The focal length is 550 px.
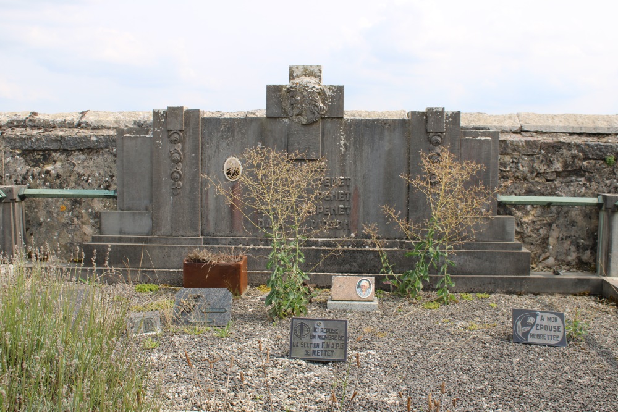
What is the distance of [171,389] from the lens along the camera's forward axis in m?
3.52

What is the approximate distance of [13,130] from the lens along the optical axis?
8.07 m

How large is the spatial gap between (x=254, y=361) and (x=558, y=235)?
495 cm

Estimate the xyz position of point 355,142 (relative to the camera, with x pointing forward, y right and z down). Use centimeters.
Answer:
(634, 54, -73)

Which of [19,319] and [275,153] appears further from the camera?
[275,153]

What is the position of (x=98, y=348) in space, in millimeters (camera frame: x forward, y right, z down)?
(3072, -1185, 801)

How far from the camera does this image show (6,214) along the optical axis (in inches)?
271

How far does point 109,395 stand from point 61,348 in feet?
1.13

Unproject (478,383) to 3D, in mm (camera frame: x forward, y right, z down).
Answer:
(3717, 1156, 1213)

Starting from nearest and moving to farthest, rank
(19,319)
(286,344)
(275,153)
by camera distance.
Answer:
(19,319)
(286,344)
(275,153)

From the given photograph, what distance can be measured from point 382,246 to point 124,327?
11.7 feet

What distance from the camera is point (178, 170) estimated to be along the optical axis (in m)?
6.43

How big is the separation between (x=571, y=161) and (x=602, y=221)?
1182mm

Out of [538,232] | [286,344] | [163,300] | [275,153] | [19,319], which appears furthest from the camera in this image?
[538,232]

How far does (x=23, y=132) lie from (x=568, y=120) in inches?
310

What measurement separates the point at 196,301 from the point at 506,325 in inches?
112

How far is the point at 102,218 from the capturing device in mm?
6551

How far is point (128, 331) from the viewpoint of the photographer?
11.1ft

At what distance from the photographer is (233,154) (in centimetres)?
642

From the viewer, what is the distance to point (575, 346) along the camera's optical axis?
4465 mm

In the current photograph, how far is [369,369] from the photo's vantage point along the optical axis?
389 centimetres

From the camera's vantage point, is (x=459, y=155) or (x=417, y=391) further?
(x=459, y=155)

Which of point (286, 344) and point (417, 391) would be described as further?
point (286, 344)
